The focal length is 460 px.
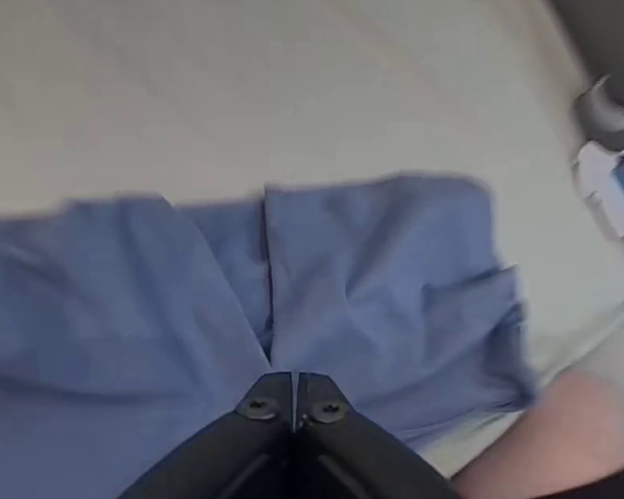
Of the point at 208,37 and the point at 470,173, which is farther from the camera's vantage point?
the point at 470,173

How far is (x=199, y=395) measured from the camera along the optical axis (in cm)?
19.9

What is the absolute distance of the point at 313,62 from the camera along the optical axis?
31.7 centimetres

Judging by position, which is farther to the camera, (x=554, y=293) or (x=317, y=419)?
(x=554, y=293)

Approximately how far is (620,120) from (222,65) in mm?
591

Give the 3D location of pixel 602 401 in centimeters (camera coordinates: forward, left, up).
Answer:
(33.0, -24.2, -13.6)

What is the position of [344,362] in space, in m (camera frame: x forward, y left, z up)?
(0.240, -0.017, -0.060)

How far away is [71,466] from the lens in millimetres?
161

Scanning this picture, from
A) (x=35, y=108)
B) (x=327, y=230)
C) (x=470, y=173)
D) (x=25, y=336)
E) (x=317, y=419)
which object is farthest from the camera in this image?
(x=470, y=173)

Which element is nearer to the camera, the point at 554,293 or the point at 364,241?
the point at 364,241

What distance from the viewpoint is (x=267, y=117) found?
0.907 ft

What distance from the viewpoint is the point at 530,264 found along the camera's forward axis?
1.312 ft

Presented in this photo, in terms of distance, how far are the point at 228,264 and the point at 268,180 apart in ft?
0.199

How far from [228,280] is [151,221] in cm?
4.7

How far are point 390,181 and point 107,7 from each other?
0.218m

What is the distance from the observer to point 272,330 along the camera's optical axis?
0.228m

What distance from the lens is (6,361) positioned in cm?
15.8

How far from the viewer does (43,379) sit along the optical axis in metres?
0.165

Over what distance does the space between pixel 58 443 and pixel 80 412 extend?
17mm

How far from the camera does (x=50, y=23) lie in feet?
0.684

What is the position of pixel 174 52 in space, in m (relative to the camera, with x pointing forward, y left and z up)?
(0.251, 0.084, 0.117)

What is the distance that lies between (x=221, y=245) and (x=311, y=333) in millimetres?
64

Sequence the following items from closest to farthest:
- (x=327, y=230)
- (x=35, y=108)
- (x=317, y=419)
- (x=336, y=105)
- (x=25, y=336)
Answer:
(x=317, y=419), (x=25, y=336), (x=35, y=108), (x=327, y=230), (x=336, y=105)
